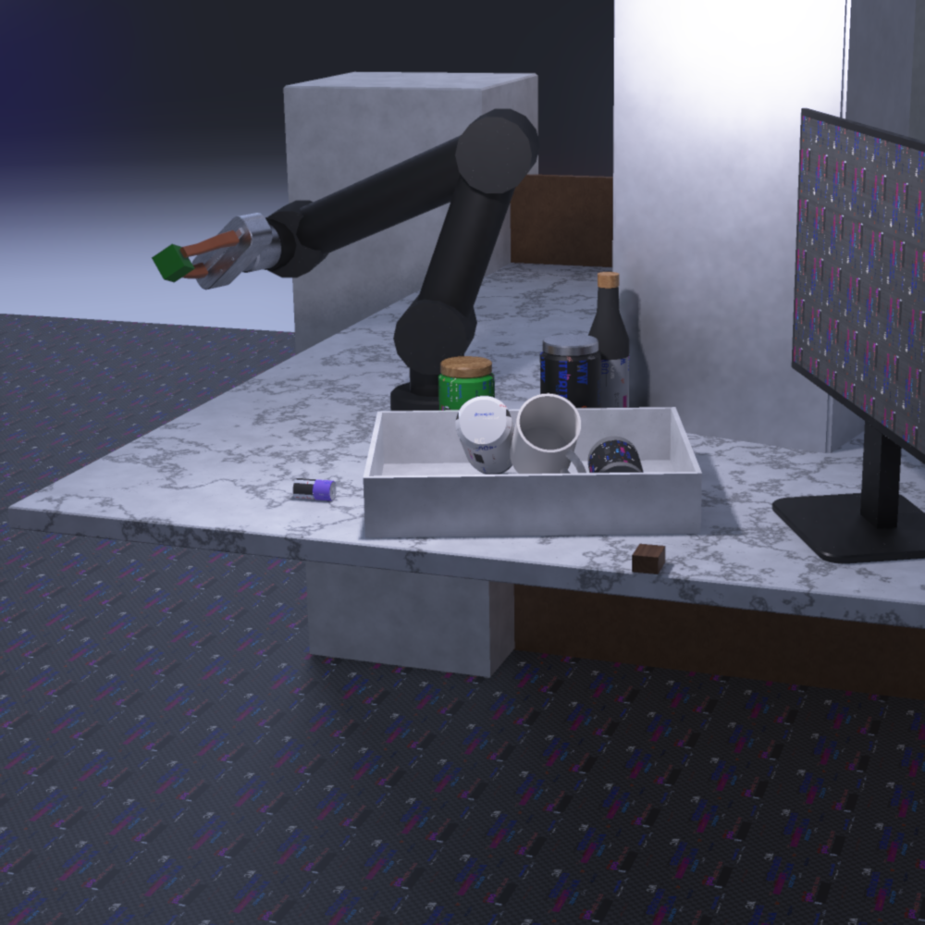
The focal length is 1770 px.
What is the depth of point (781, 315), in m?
2.395
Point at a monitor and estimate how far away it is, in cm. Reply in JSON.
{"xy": [862, 326], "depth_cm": 205.8}
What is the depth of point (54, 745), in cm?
364.7
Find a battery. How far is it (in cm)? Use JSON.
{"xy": [314, 489], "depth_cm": 224.0}
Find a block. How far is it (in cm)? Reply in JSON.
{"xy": [648, 559], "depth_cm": 197.1}
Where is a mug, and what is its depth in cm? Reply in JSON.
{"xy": [546, 437], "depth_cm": 220.7}
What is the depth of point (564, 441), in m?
2.206
